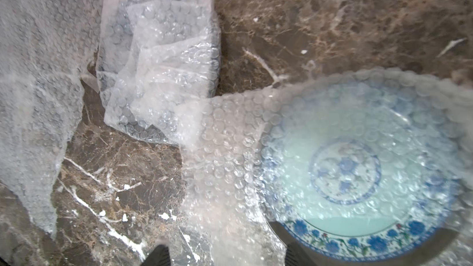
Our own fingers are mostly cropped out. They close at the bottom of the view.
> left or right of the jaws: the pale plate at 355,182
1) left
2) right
2
